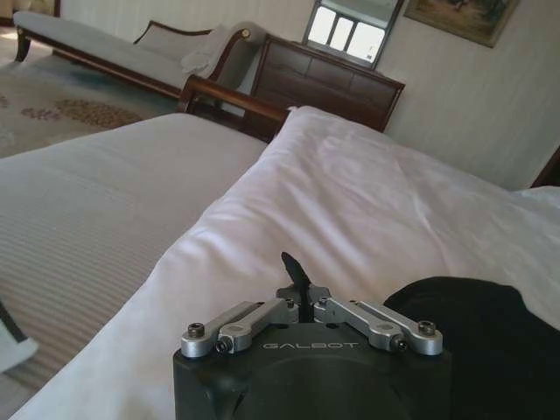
1. The surface at x=27, y=222 and the surface at x=452, y=143: which one is nearer to the camera?
the surface at x=27, y=222
2. Which is the more distant of the surface at x=532, y=178 and the surface at x=541, y=14?
the surface at x=532, y=178
3. please estimate depth for the surface at x=246, y=22
Round it. Write numbers in words.
eight feet
4. How far is the surface at x=27, y=222 away from the surface at x=452, y=143? Round it. Write numbers in words.
eleven feet
5. Is it the surface at x=129, y=91 or the surface at x=159, y=367 that's closer to the camera?
the surface at x=159, y=367
6. I want to know how far the surface at x=541, y=14 is from the surface at x=129, y=91. Round it. Write numbers in words.
twelve feet
